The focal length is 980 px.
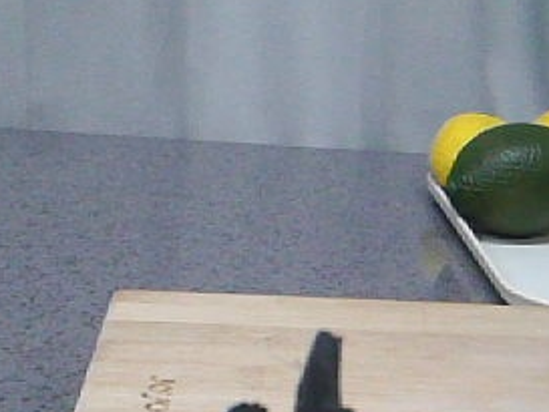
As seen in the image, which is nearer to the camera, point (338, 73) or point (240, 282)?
point (240, 282)

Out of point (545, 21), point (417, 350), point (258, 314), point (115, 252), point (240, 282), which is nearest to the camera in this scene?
point (417, 350)

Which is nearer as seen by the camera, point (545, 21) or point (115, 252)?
point (115, 252)

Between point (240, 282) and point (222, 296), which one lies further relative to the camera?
point (240, 282)

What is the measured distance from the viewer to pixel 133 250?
20.77 inches

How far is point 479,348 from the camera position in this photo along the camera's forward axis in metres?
0.384

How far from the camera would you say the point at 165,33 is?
0.767 metres

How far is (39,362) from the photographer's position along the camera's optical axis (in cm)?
38.6

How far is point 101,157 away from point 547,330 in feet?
1.324

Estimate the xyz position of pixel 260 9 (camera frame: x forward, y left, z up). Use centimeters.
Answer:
(76.4, 1.1, 15.1)

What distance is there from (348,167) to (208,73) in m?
0.137

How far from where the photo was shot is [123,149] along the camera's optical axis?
0.750 meters

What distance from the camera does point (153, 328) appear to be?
1.256 feet

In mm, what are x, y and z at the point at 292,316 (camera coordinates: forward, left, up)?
(405, -7, -46)

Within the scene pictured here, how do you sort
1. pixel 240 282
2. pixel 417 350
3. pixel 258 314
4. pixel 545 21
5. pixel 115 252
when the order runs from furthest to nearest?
pixel 545 21, pixel 115 252, pixel 240 282, pixel 258 314, pixel 417 350

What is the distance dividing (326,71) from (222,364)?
460mm

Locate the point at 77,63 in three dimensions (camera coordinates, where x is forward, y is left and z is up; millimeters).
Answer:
(770, 151, 109)

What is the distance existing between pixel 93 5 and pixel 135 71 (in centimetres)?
5.8

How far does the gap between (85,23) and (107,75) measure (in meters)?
0.042

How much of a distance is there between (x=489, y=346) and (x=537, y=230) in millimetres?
197

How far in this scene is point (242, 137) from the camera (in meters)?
0.796

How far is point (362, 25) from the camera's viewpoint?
0.770 meters

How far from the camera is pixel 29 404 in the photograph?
1.159ft
